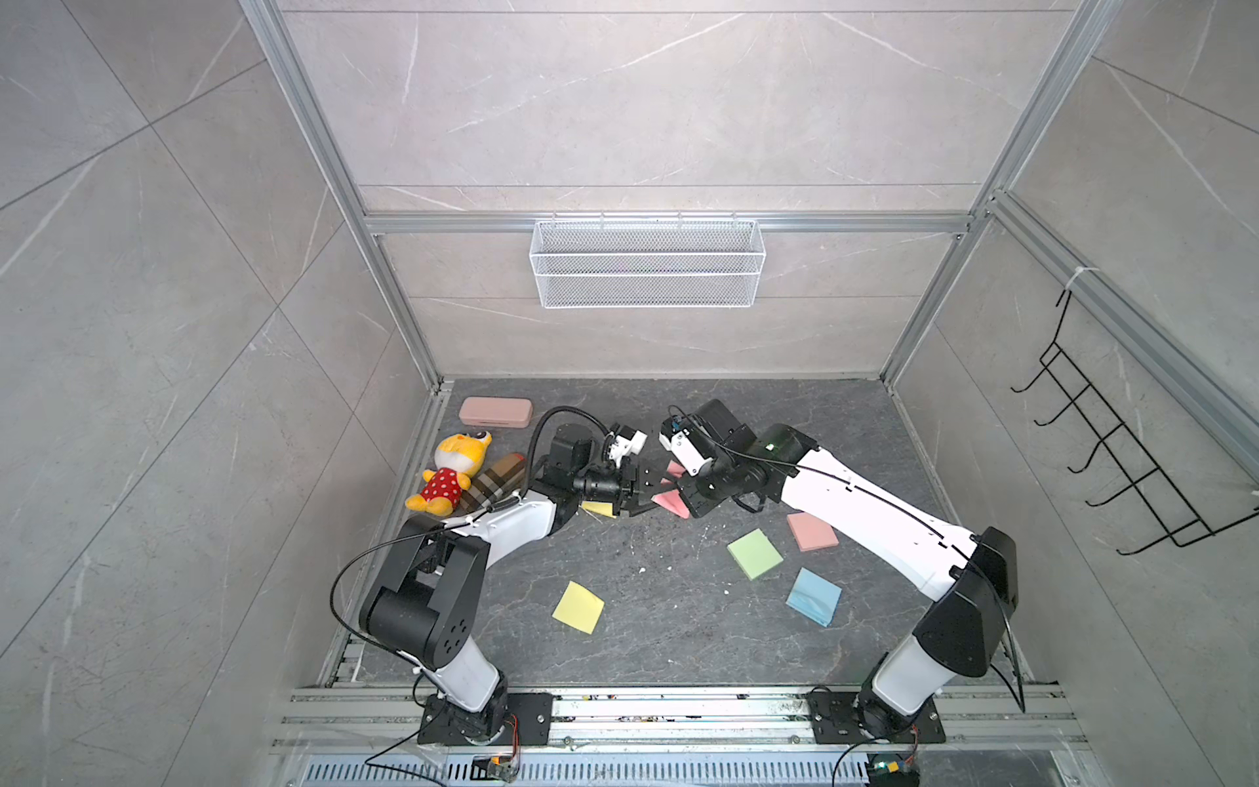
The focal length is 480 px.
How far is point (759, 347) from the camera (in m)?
1.207
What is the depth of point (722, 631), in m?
0.840
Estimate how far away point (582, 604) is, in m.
0.877
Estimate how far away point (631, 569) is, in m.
0.910
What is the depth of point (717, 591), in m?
0.887
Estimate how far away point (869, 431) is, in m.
1.133
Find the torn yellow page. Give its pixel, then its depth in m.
(578, 607), 0.867 m
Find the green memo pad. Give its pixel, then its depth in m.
(755, 553), 0.927 m
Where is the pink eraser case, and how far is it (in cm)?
(513, 412), 112.6 cm
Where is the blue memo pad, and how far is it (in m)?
(818, 598), 0.866 m
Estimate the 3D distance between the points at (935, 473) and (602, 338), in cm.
84.8
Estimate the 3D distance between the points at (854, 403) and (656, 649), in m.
0.766
